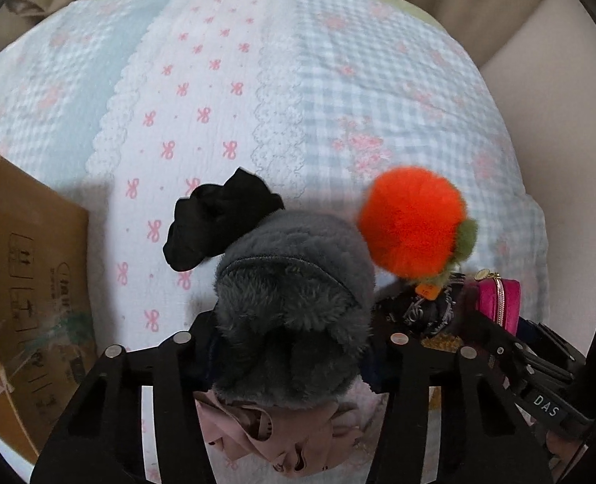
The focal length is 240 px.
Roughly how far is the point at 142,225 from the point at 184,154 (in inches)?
2.26

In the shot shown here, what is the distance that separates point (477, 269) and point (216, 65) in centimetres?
30.2

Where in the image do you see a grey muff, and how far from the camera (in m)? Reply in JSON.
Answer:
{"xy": [291, 304], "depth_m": 0.079}

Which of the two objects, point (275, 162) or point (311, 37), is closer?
point (275, 162)

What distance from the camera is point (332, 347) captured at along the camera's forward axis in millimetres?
79

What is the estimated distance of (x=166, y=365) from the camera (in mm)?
61

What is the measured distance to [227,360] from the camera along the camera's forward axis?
0.082 meters

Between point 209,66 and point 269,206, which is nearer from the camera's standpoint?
point 269,206

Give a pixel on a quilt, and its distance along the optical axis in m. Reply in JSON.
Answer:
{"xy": [331, 106], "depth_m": 0.178}

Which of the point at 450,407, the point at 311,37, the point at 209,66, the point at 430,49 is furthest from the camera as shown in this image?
the point at 430,49

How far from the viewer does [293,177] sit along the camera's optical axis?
161 millimetres

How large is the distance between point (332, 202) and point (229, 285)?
10.4 cm

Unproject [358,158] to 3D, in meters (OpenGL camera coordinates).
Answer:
(0.046, 0.063, -0.174)

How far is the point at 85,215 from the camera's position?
0.127m

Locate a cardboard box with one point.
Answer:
(33, 285)

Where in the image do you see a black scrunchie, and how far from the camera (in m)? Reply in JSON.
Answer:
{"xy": [220, 221], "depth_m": 0.107}

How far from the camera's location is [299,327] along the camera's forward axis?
0.081 meters

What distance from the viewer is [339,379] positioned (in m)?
0.079

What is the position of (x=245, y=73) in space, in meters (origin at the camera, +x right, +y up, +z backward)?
(-0.045, 0.144, -0.169)

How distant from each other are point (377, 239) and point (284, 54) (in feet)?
0.624

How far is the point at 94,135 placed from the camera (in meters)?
0.136

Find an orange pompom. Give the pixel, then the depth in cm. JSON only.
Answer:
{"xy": [410, 221], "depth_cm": 12.0}
